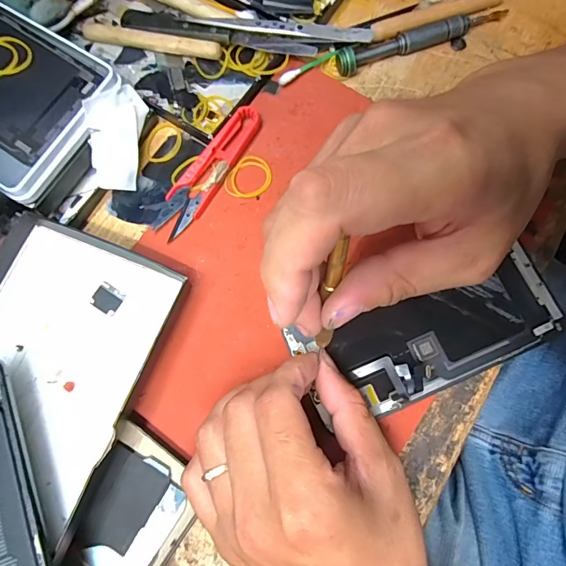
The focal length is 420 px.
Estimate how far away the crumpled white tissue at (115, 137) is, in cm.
26.7
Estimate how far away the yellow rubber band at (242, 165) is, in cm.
27.5
